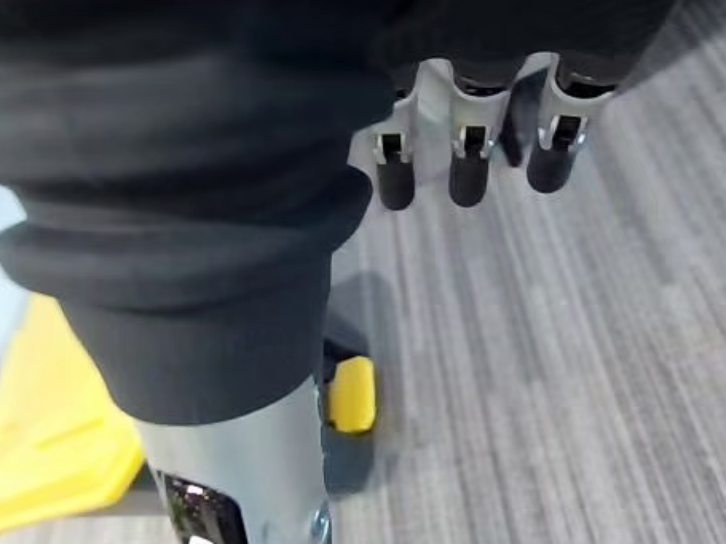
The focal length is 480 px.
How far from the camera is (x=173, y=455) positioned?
7.4cm

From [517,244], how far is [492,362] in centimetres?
18.6

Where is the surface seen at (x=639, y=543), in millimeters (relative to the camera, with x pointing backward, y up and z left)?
(-476, -285, -290)

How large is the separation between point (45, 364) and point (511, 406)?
56.2 centimetres

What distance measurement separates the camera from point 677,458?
486 mm

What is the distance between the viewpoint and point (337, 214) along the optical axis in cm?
6.6

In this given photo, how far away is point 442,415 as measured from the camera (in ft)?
2.254

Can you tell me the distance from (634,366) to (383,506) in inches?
15.60

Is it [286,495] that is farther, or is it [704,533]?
[704,533]

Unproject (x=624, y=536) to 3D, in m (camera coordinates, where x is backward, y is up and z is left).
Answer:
(-0.486, -0.283, -0.280)

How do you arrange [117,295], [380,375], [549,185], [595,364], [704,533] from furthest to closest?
[380,375], [595,364], [704,533], [549,185], [117,295]

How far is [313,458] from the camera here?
0.294ft

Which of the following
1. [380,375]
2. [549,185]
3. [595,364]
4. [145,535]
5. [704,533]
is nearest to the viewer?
[549,185]

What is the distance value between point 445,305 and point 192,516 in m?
0.698

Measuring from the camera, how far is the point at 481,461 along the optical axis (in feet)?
2.043

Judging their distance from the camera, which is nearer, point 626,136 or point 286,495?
point 286,495

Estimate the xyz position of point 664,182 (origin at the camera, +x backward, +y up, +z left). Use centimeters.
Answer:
(-61.6, 11.8, -39.6)

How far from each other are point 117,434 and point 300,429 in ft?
1.371

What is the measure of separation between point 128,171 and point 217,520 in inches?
2.58

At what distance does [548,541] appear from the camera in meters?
0.532

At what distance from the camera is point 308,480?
9.2 cm

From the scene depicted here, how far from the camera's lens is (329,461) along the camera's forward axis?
664mm

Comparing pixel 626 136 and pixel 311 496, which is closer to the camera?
pixel 311 496
